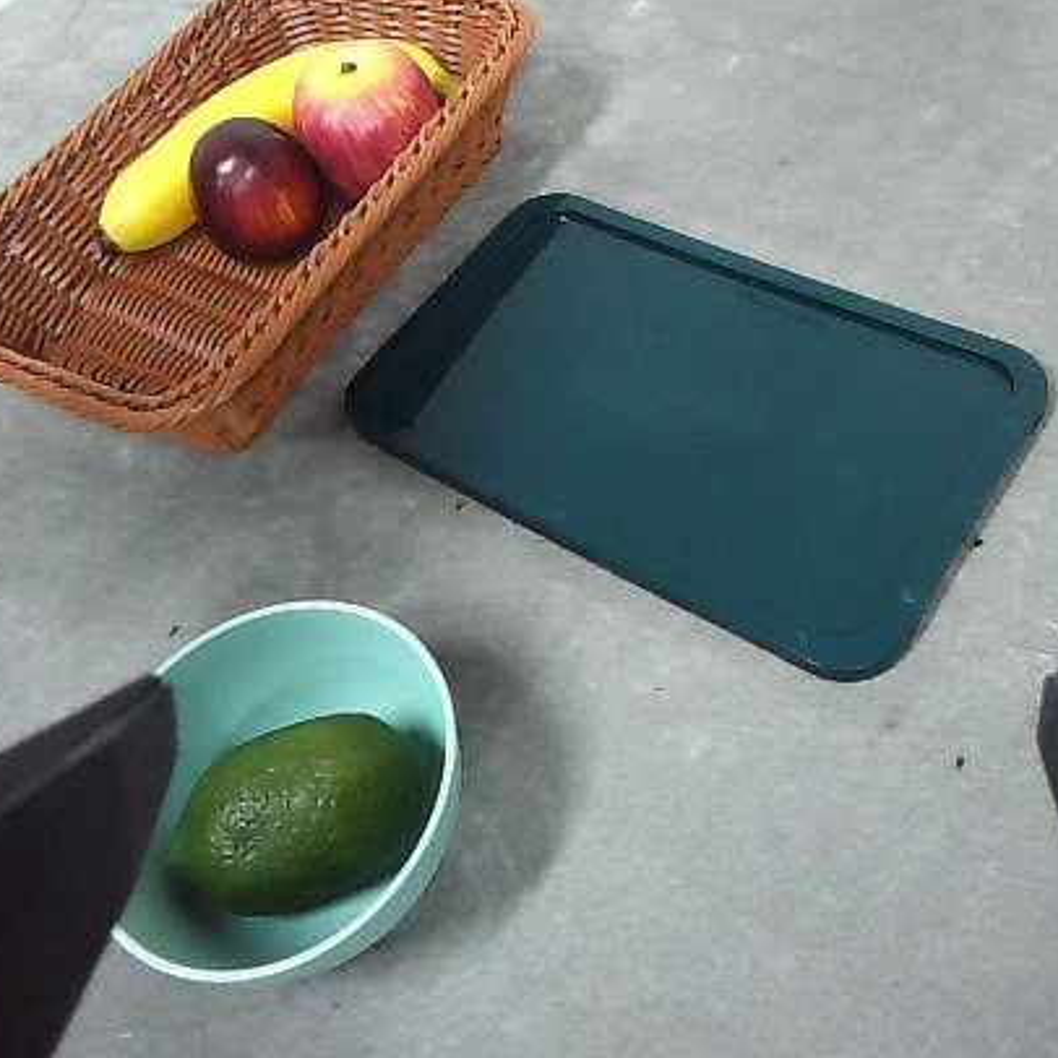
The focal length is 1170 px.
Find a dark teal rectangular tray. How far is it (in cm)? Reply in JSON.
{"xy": [780, 446], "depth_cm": 46.9}
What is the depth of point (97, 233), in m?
0.590
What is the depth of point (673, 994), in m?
0.357
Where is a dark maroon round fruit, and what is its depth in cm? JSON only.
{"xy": [259, 191], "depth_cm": 53.9}
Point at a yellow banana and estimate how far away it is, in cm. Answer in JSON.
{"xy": [149, 209], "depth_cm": 56.8}
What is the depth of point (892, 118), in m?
0.585
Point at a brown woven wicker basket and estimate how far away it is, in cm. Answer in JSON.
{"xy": [183, 340], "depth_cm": 55.5}
